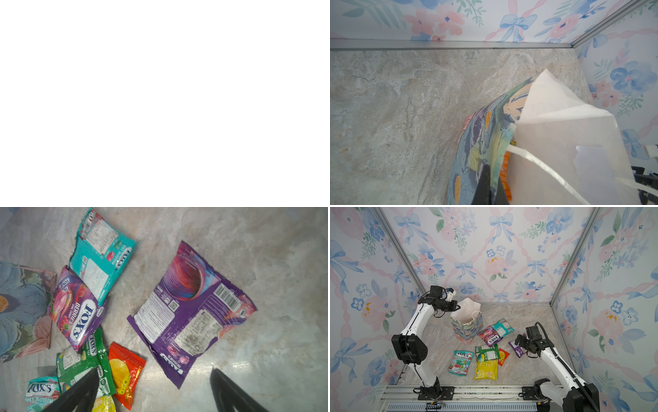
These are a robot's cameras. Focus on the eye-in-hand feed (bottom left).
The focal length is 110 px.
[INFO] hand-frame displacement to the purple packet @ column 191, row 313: right by 0.05 m, then up by 0.01 m, then forward by 0.07 m
